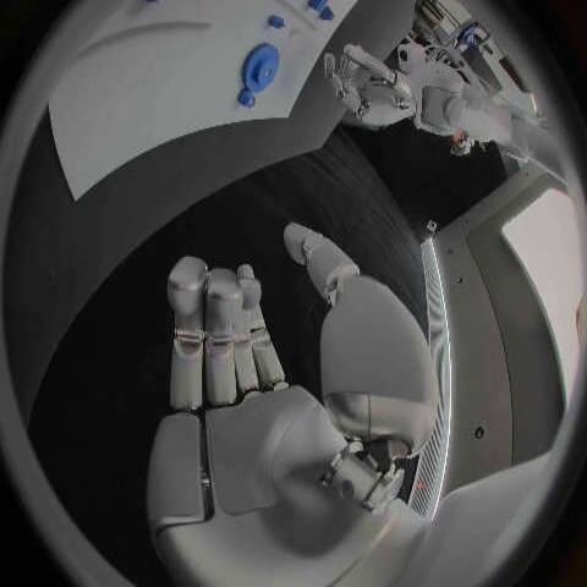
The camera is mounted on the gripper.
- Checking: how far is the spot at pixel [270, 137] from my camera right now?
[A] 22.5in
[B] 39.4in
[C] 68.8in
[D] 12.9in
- D
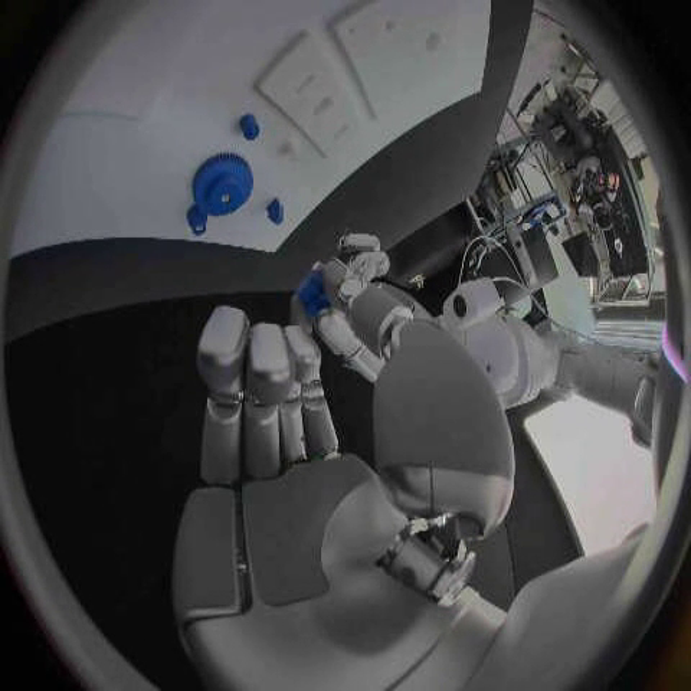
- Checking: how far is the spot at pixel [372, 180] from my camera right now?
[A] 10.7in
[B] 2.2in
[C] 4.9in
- A
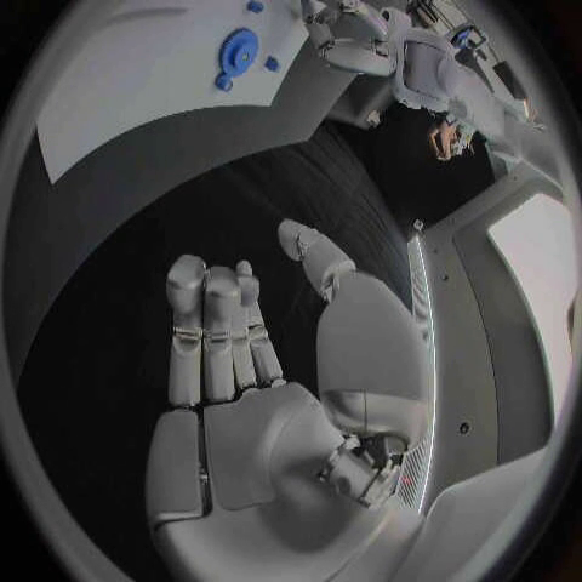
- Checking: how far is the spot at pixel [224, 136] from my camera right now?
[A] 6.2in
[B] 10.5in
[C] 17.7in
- B
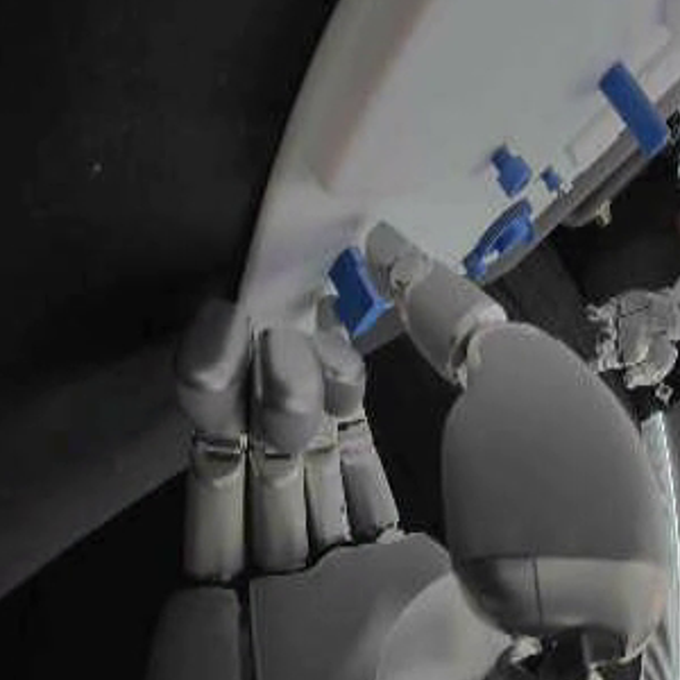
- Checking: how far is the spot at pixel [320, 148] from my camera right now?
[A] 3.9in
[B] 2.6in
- B
